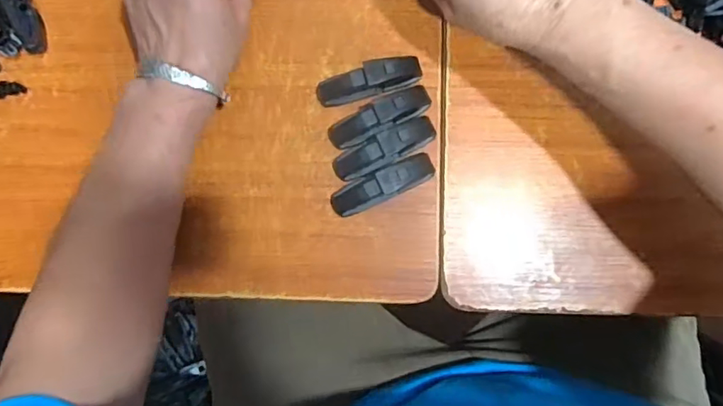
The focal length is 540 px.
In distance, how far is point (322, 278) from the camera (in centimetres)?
39.0

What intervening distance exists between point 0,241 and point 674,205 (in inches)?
19.40

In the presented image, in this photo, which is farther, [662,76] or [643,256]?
[643,256]

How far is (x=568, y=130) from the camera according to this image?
15.61 inches

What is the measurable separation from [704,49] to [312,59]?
25.1 centimetres

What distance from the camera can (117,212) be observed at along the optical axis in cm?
31.8

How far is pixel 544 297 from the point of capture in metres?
0.390

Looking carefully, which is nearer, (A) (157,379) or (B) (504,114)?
(B) (504,114)

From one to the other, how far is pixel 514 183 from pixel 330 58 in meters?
0.166

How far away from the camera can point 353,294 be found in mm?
389

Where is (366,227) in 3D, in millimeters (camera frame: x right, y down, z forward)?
(3, 18, 395)

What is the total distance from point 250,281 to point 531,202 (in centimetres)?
21.3

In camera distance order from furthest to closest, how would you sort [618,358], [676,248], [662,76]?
[618,358] → [676,248] → [662,76]

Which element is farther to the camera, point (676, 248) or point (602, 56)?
point (676, 248)

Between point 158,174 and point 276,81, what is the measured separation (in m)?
0.118

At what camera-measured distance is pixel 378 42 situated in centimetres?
40.2

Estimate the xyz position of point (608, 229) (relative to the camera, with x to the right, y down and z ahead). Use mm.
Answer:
(180, 19, 392)

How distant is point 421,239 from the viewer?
0.394 meters

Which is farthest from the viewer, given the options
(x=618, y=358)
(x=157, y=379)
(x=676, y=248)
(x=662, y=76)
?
(x=157, y=379)

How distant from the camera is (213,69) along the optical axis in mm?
356

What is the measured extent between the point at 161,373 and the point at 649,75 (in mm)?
856

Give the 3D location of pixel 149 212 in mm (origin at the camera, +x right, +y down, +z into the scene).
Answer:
(-132, 6, 333)

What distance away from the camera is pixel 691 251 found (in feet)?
1.275
